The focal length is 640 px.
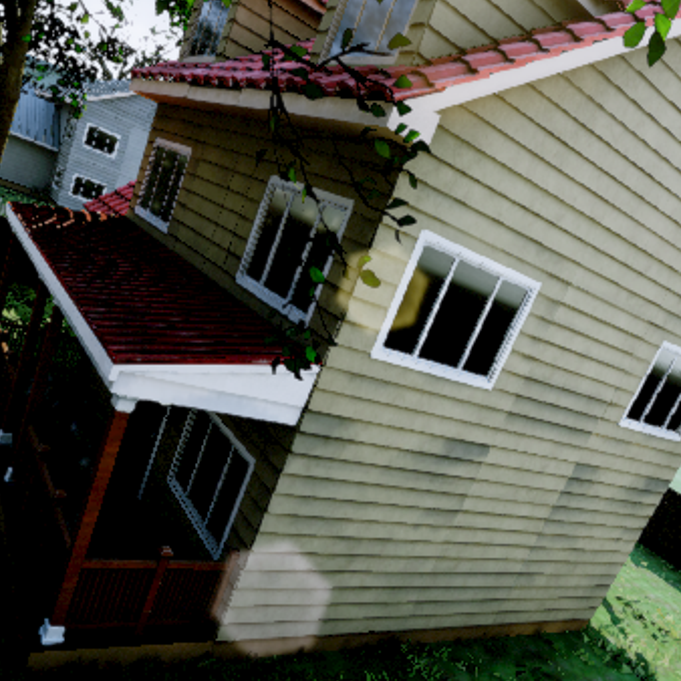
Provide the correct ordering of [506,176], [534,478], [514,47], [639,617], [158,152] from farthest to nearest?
[639,617] → [158,152] → [534,478] → [506,176] → [514,47]

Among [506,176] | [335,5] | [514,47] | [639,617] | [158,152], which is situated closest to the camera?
[514,47]

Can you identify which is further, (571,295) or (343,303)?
(571,295)

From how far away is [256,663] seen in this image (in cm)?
743

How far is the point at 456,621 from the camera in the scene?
9.46m

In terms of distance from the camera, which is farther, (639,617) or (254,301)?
(639,617)

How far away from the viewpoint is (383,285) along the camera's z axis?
21.8ft

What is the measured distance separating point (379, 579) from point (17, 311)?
13440 mm

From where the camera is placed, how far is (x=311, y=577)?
7.54 m

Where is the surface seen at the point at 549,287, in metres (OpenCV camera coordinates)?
(2.50, -0.59, 7.91)

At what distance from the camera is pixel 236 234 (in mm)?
8846

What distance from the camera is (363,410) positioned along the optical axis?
23.2 ft

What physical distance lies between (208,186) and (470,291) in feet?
15.1

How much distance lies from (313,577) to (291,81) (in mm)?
5598

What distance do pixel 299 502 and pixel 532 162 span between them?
443 cm

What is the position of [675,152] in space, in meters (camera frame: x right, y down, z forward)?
(4.07, -2.22, 8.23)

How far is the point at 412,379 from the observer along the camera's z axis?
7.28 metres

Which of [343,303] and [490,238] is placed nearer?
[343,303]

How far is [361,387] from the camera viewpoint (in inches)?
273

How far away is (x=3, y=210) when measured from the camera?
30.0 meters

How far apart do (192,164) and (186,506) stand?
5481 mm

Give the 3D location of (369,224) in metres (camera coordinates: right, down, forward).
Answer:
(0.28, -1.09, 6.50)

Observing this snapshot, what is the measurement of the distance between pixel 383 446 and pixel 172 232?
18.0 ft
